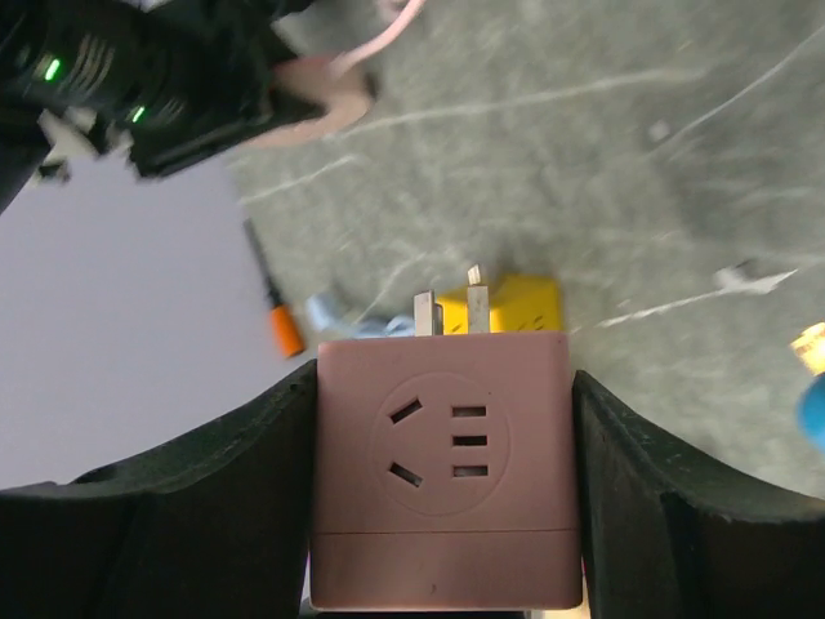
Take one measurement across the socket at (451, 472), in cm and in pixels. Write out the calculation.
True size ~ 5.6 cm
Edges: (315, 476), (574, 469)
Apparent size = sqrt((574 - 315)**2 + (476 - 469)**2) = 259 px
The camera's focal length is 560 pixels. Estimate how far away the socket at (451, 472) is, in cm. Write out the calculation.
Depth = focal length * true size / apparent size = 560 * 5.6 / 259 = 12.1 cm
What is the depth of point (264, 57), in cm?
33.9
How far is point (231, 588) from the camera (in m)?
0.082
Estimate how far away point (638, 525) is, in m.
0.083
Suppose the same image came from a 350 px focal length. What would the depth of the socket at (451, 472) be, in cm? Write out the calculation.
Depth = focal length * true size / apparent size = 350 * 5.6 / 259 = 7.6 cm
